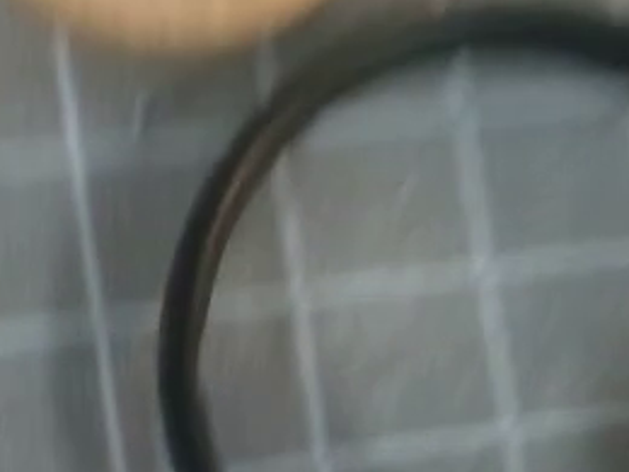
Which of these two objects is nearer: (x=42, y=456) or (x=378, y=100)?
(x=42, y=456)

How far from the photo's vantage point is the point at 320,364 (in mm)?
356

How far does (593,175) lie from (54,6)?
14.3 cm

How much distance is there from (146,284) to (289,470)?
0.056 m

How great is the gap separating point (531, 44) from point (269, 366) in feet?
0.328

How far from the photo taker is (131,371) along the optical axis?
0.345 m

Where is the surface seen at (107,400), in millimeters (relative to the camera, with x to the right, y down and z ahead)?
(-49, 39, 343)

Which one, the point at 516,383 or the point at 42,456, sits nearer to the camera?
the point at 42,456

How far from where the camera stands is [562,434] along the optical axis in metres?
0.366

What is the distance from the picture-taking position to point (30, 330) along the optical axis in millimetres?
342

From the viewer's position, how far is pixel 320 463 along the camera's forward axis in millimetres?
351

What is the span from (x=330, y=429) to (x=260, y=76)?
8.9cm

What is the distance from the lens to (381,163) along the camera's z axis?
0.368 m

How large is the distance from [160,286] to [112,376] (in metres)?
0.025

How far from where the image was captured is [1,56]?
351 millimetres

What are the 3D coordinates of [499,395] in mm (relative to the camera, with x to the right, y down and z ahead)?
(46, 40, 364)

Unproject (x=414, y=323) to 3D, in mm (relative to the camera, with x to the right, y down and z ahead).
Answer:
(25, 22, 363)

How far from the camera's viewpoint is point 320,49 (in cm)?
36.8

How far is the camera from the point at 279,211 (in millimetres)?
360

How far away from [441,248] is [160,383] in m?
0.086
